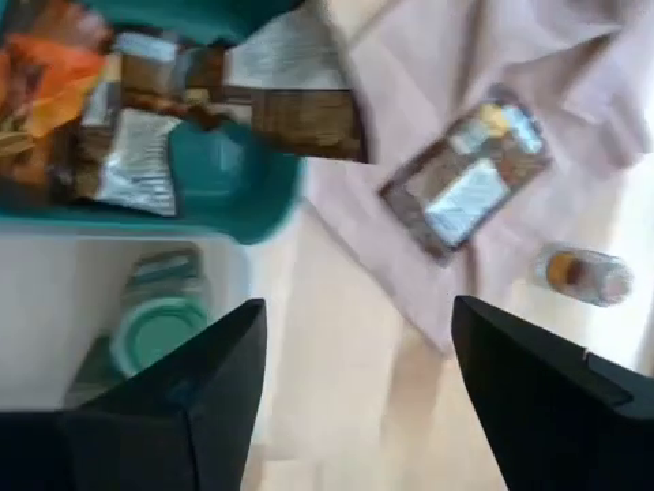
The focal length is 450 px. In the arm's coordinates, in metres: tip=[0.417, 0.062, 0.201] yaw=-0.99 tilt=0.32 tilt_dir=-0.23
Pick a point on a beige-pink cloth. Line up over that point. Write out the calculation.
Beige-pink cloth: pixel (568, 49)
Where the gripper would land: (262, 230)
Gap right in the image: about 0.229 m
Gap up in the image: about 0.131 m
Image right, in the arm's axes = (cos(yaw), sin(yaw)) = (cos(-0.99), sin(-0.99)) = (0.549, -0.836)
Image up, in the arm's axes = (-sin(yaw), cos(yaw)) = (0.836, 0.549)
Move = gap right * image right + gap up * image up = 0.229 * (0.549, -0.836) + 0.131 * (0.836, 0.549) = (0.235, -0.120) m
Goal = tip + move = (0.417, 0.062) + (0.235, -0.120) = (0.652, -0.058) m
Distance to move = sqrt(0.235^2 + (-0.120)^2) = 0.264 m
Lined up to begin with (within 0.02 m)? 0.264 >= 0.02, so no
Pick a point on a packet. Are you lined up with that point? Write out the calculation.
Packet: pixel (450, 188)
Where the gripper would land: (262, 230)
Gap right in the image: about 0.138 m
Gap up in the image: about 0.028 m
Image right, in the arm's axes = (cos(yaw), sin(yaw)) = (cos(-0.99), sin(-0.99)) = (0.549, -0.836)
Image up, in the arm's axes = (-sin(yaw), cos(yaw)) = (0.836, 0.549)
Move = gap right * image right + gap up * image up = 0.138 * (0.549, -0.836) + 0.028 * (0.836, 0.549) = (0.099, -0.100) m
Goal = tip + move = (0.417, 0.062) + (0.099, -0.100) = (0.516, -0.038) m
Distance to move = sqrt(0.099^2 + (-0.100)^2) = 0.141 m
Lined up (within 0.02 m)? 0.141 >= 0.02, so no
